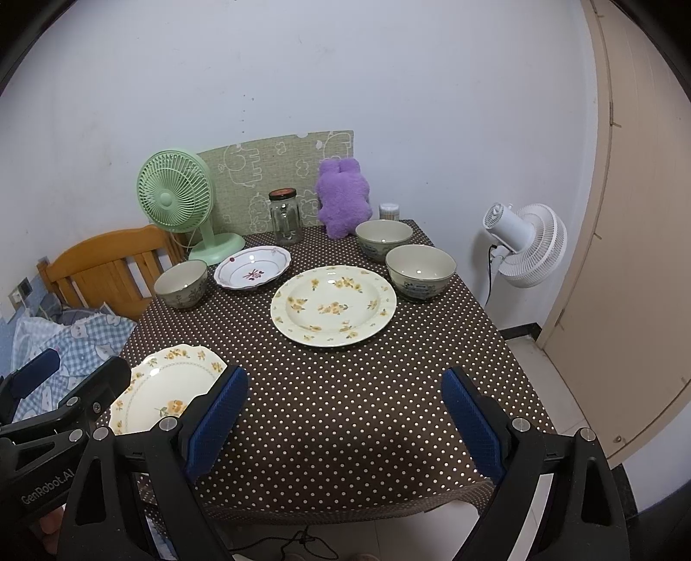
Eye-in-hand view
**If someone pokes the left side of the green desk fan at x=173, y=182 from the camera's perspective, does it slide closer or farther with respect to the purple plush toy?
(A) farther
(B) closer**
(B)

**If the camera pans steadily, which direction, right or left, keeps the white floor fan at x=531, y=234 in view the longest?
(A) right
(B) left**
(A)

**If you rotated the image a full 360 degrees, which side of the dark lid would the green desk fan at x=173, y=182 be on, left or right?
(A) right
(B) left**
(B)

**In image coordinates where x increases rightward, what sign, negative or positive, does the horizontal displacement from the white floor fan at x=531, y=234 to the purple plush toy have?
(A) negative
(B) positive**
(A)

